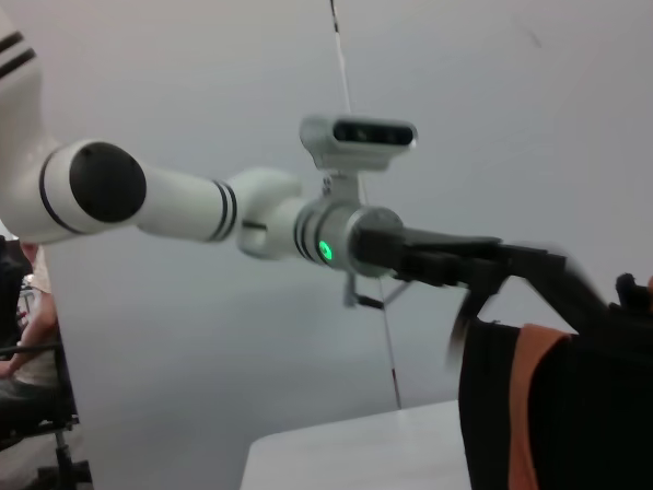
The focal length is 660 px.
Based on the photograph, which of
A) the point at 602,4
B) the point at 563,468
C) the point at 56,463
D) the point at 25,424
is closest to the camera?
the point at 563,468

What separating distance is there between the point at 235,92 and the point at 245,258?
0.204 meters

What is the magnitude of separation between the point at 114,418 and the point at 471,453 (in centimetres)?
58.4

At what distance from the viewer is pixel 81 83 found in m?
0.806

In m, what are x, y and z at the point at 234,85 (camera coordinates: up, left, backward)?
(0.193, 0.111, -0.805)

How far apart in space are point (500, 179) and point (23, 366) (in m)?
2.100

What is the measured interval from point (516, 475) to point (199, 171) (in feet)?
1.872

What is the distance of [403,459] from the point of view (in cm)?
68.5

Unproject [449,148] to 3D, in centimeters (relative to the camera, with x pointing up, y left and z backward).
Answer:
(11.9, -15.0, -80.9)

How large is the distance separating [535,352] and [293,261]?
514mm

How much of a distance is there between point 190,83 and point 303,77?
136mm

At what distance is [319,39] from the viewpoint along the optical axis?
0.798 metres

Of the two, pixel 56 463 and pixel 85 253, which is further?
pixel 56 463

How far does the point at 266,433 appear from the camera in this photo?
2.780 feet

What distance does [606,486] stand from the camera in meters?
0.313

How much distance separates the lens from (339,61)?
0.801 meters

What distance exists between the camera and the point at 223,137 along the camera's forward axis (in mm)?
811

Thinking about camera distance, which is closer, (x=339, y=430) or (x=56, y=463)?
(x=339, y=430)

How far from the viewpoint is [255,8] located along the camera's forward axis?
79.6 cm

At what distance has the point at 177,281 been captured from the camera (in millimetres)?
832

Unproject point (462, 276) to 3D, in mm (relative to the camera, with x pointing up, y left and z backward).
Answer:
(-21, -93, -451)

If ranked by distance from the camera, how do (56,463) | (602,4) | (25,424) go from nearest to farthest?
1. (602,4)
2. (25,424)
3. (56,463)

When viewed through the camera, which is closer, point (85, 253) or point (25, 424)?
point (85, 253)
